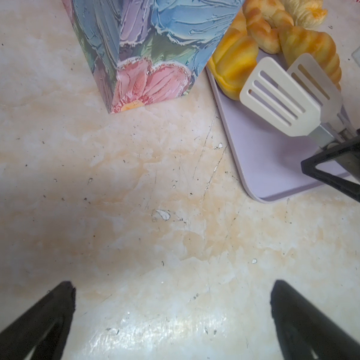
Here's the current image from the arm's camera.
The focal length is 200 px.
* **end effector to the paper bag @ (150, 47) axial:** 128 mm
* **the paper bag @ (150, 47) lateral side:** Left
